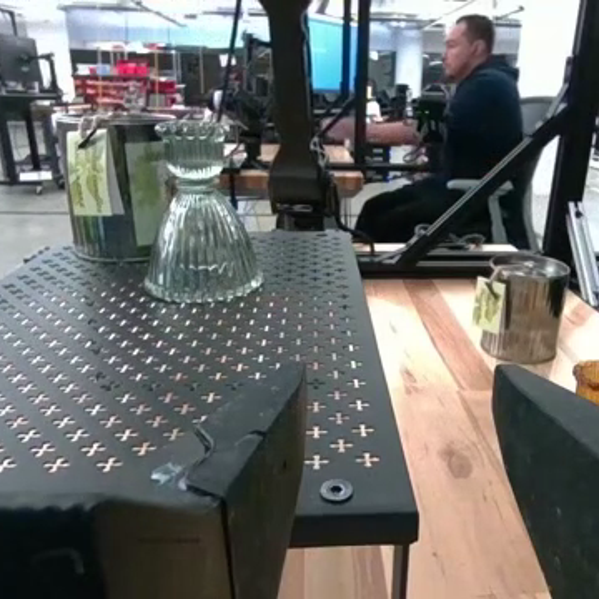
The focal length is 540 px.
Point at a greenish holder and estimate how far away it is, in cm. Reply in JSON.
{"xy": [202, 213], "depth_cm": 30.2}
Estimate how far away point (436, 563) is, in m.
0.295
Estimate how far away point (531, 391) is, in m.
0.090
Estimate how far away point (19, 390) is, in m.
0.202
